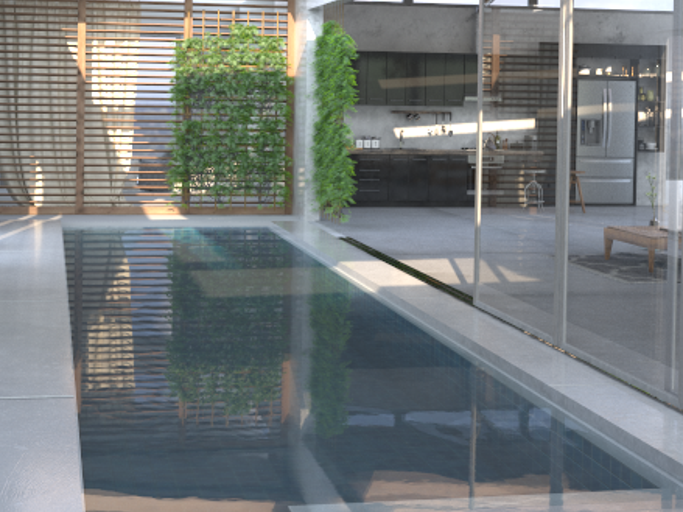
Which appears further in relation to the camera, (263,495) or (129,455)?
(129,455)

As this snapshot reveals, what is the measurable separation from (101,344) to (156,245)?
6108 millimetres

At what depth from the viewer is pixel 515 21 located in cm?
976

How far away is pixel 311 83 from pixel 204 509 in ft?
41.1

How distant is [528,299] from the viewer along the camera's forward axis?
378 inches

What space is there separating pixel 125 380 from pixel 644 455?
3084mm

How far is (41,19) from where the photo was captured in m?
18.4

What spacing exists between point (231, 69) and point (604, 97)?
414 inches

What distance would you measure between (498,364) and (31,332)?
121 inches

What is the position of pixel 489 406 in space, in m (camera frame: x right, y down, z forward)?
(0.80, 0.81, 7.61)

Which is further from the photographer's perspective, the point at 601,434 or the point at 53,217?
the point at 53,217

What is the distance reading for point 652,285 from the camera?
763cm

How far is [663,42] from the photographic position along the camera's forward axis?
24.3 ft

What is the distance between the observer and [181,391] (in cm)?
786

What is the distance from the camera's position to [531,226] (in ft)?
31.2

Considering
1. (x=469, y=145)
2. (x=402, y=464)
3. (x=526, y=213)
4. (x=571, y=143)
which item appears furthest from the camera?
(x=469, y=145)

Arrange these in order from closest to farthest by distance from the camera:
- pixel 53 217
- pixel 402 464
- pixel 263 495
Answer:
pixel 263 495 < pixel 402 464 < pixel 53 217

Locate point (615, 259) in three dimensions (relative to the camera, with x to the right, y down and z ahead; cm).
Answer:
(160, 2, 812)

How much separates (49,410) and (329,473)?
1627 mm

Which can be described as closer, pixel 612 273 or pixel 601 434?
pixel 601 434

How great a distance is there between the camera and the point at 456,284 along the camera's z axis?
476 inches

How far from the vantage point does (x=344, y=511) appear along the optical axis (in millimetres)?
5686

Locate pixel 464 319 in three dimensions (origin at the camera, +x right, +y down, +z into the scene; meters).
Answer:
(0.90, 0.46, 10.17)
